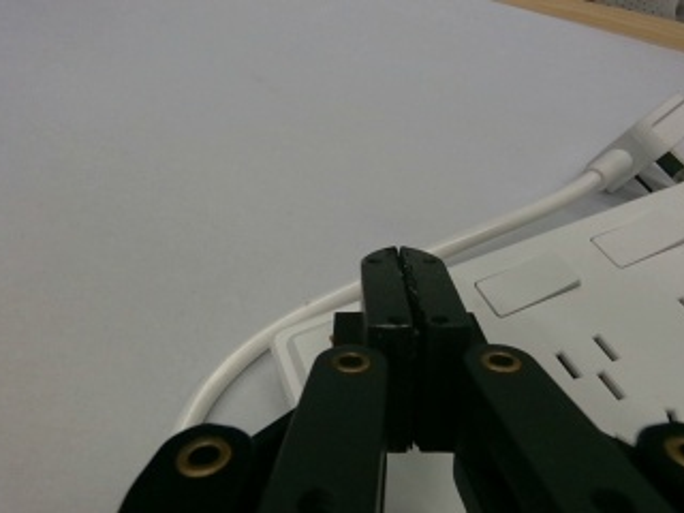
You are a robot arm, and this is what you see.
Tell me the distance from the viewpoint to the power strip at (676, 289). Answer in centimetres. 13.2 cm
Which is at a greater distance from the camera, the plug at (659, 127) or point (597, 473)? the plug at (659, 127)
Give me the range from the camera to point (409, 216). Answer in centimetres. 19.1 cm
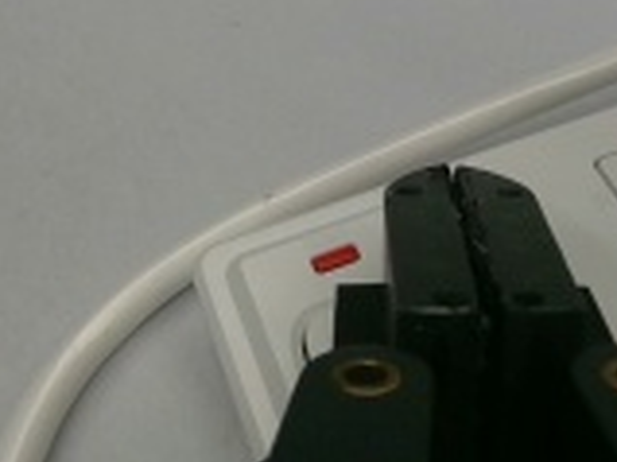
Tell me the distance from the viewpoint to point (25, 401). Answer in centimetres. 13.2 cm
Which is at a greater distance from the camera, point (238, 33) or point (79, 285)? point (238, 33)
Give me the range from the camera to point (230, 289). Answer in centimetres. 11.9 cm
